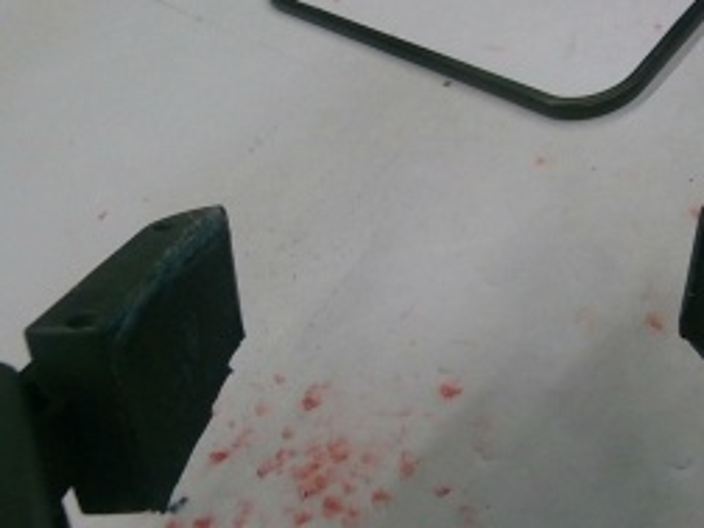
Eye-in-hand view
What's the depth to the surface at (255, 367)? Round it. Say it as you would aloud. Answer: Fifteen centimetres
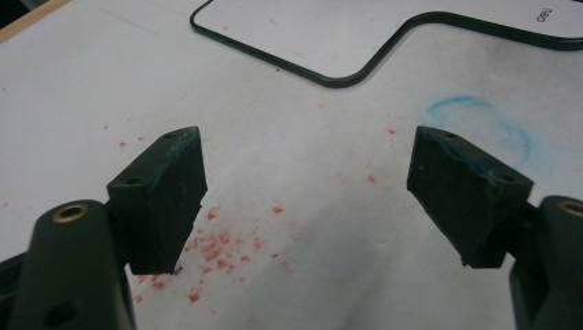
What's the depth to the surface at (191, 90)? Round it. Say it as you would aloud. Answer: Twenty centimetres
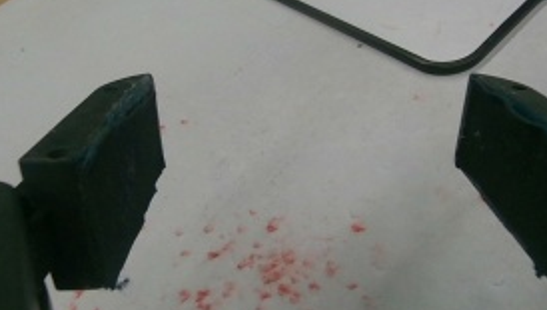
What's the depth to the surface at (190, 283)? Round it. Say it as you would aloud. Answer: Sixteen centimetres
